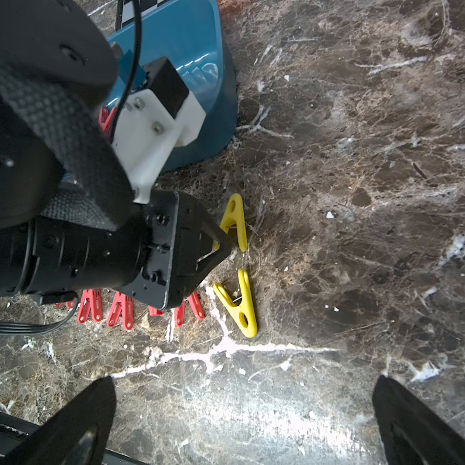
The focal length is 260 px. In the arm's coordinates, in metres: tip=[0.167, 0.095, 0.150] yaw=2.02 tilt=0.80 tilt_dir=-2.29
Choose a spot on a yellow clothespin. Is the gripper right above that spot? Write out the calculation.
Yellow clothespin: at (242, 312)
Going straight down, the gripper lands at: (307, 343)
Error right in the picture ≈ -0.055 m
Error up in the picture ≈ 0.024 m
Picture right, in the arm's axes = (cos(yaw), sin(yaw)) = (cos(2.02), sin(2.02)) = (-0.434, 0.901)
Picture up, in the arm's axes = (-sin(yaw), cos(yaw)) = (-0.901, -0.434)
Move = error right × picture right + error up × picture up = -0.055 × (-0.434, 0.901) + 0.024 × (-0.901, -0.434) = (0.002, -0.060) m
New position = tip + move = (0.167, 0.095) + (0.002, -0.060) = (0.169, 0.035) m
Distance to move = √(0.002² + (-0.060)²) = 0.060 m
Lined up (within 0.02 m)? 0.060 ≥ 0.02, so no
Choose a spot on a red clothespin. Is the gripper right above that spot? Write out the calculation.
Red clothespin: at (116, 309)
Going straight down, the gripper lands at: (307, 343)
Error right in the picture ≈ -0.217 m
Error up in the picture ≈ 0.027 m
Picture right, in the arm's axes = (cos(yaw), sin(yaw)) = (cos(2.02), sin(2.02)) = (-0.434, 0.901)
Picture up, in the arm's axes = (-sin(yaw), cos(yaw)) = (-0.901, -0.434)
Move = error right × picture right + error up × picture up = -0.217 × (-0.434, 0.901) + 0.027 × (-0.901, -0.434) = (0.070, -0.207) m
New position = tip + move = (0.167, 0.095) + (0.070, -0.207) = (0.237, -0.112) m
Distance to move = √(0.070² + (-0.207)²) = 0.219 m
Lined up (within 0.02 m)? 0.219 ≥ 0.02, so no
